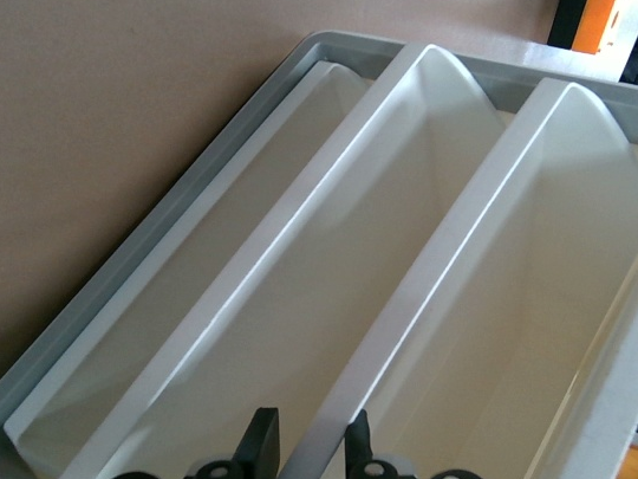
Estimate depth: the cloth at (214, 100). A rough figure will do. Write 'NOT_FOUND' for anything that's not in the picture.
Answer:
NOT_FOUND
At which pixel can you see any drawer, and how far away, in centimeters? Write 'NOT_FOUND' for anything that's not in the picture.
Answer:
(311, 362), 20 centimeters
